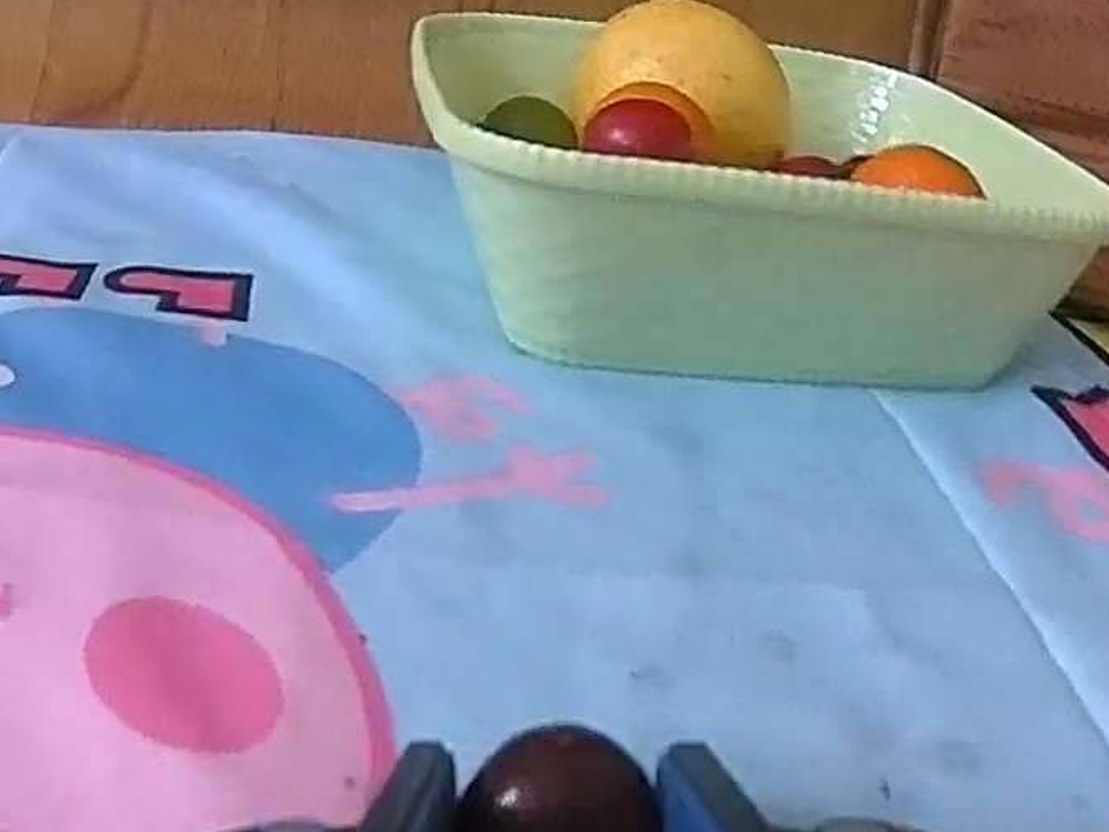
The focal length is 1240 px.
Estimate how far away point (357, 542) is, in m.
0.217
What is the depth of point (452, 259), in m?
0.328
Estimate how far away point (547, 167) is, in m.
0.242
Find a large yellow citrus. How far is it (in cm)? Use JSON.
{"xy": [687, 45], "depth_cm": 33.1}
